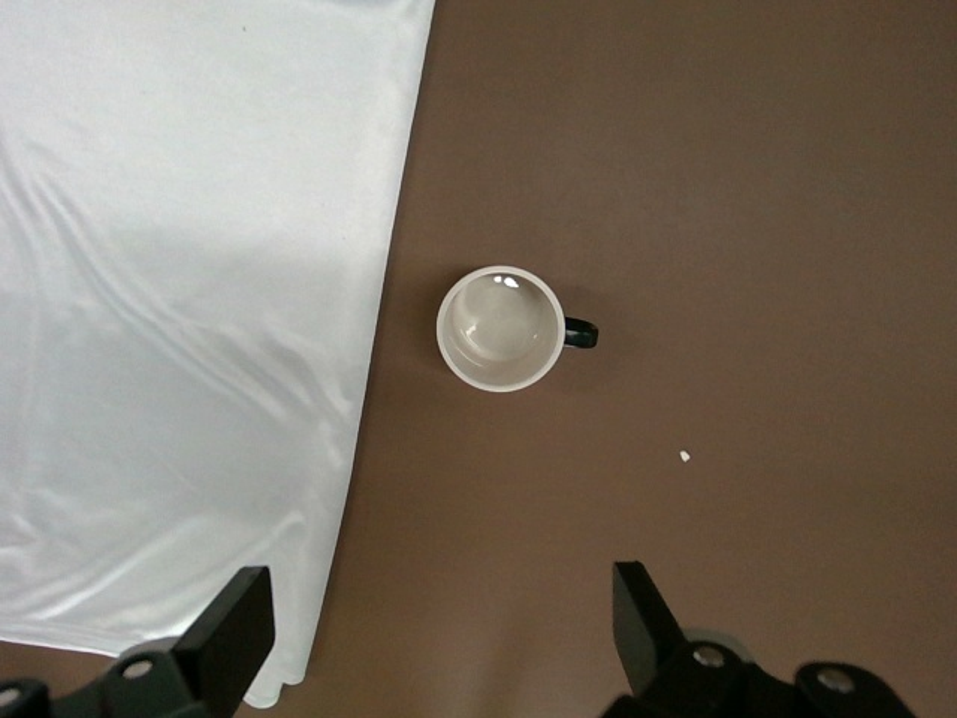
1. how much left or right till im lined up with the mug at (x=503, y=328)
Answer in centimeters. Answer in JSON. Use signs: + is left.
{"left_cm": -3.3}
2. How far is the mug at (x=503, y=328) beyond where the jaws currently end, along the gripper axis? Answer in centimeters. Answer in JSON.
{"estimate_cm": 35.9}
